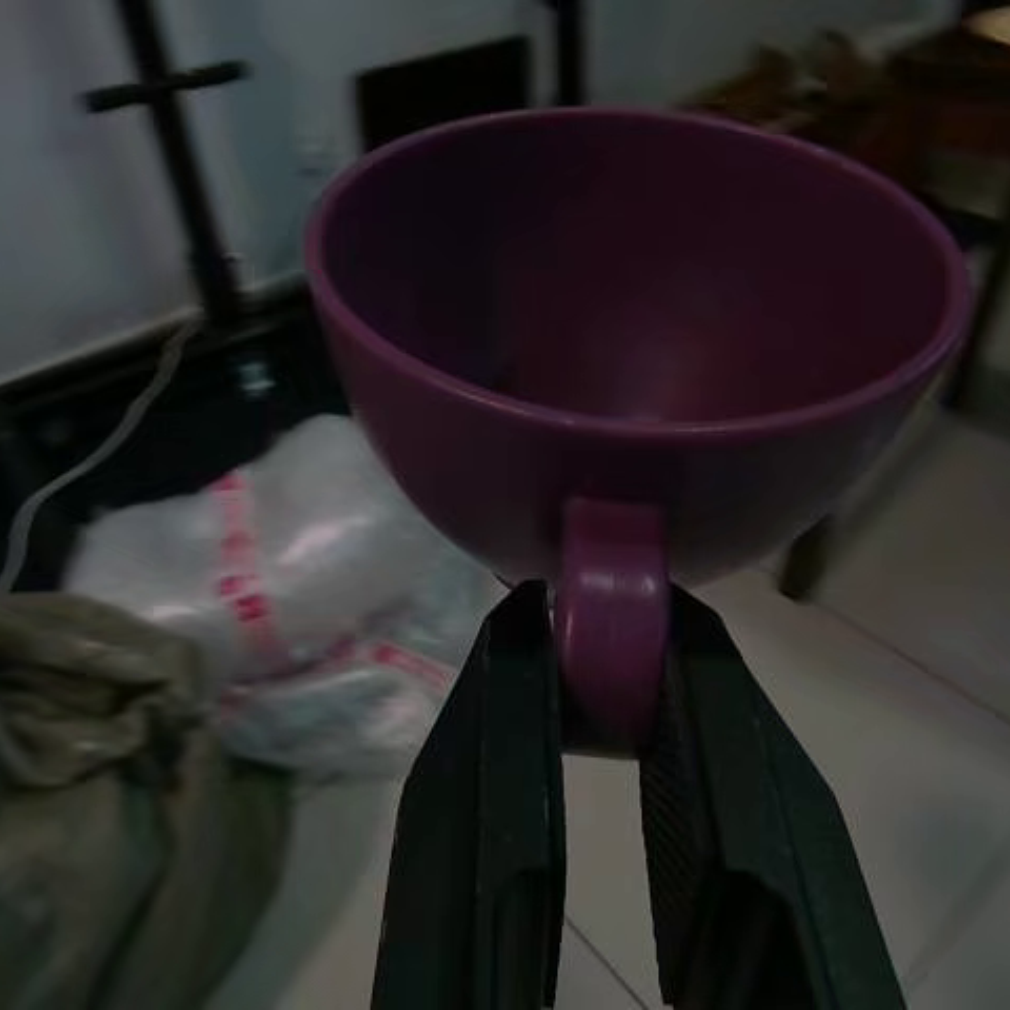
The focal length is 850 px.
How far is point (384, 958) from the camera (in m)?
0.063
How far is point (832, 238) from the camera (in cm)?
13.9
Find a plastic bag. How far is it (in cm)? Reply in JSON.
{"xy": [333, 611], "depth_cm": 97.7}
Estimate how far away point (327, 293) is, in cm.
10.4
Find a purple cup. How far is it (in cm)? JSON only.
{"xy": [628, 337], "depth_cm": 17.3}
